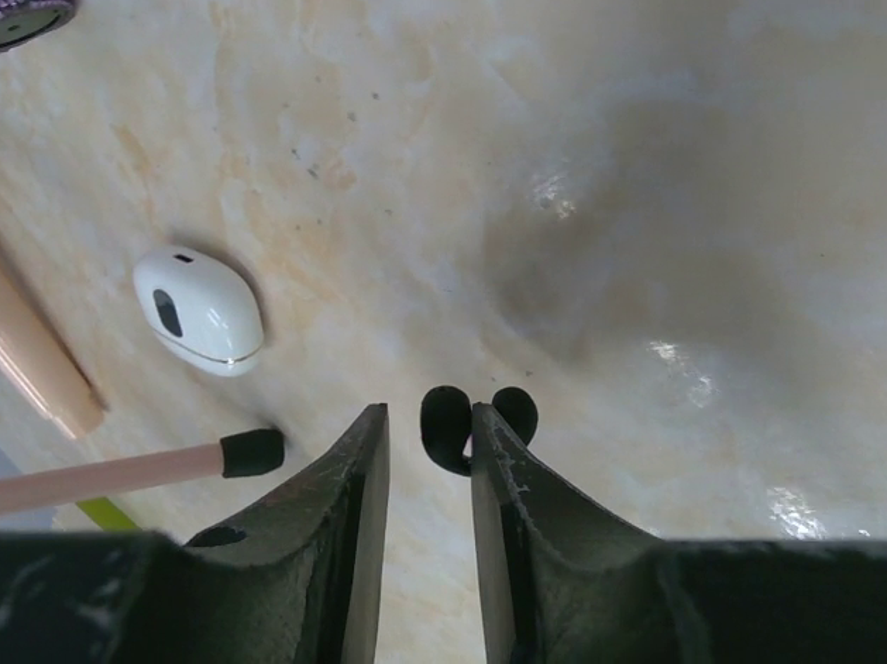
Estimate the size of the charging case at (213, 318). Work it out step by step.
Real span ≈ 5.3 cm
Edge pixels: (133, 273), (262, 345)
Apparent span = √((262 - 133)² + (345 - 273)²) = 148 px
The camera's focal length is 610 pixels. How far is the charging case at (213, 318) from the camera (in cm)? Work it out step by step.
Depth = focal length · real span / apparent span = 610 · 5.3 / 148 = 21.8 cm
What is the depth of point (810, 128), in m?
0.10
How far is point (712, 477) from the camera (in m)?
0.15
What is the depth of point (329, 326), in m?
0.20
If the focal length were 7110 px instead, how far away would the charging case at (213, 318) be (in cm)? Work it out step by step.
Depth = focal length · real span / apparent span = 7110 · 5.3 / 148 = 254.6 cm
